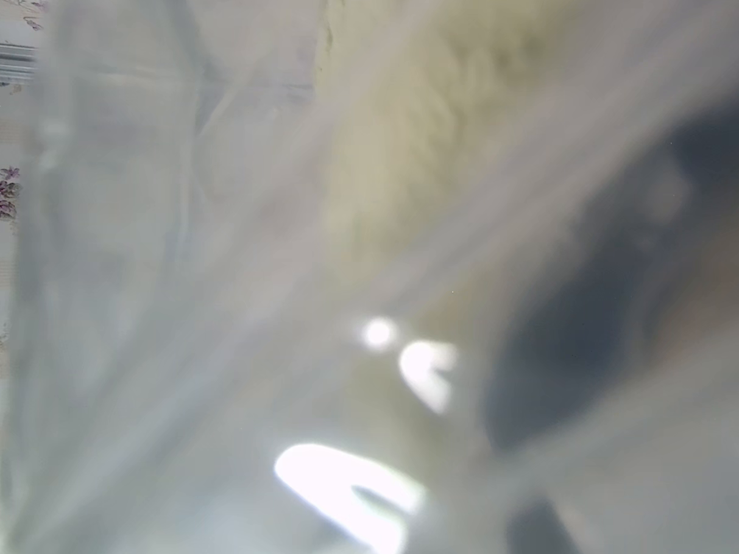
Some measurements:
Query: How far into the scene is the point at 544,525, counting from the camera? Answer in cm.
Result: 20.0 cm, roughly.
Query: is the point at 338,480 more distant from the lens than the point at 0,112
Result: No
Query: The point at 331,503 or the point at 13,254, which one's closer?
Result: The point at 331,503 is the nearer one.
Query: how far away is the point at 2,486 from the camera in this shot
Answer in cm.
Result: Estimated at 69.6 cm.
Query: Along the viewing direction, how far away is the point at 9,247? Answer in cm.
Result: 74.0 cm.
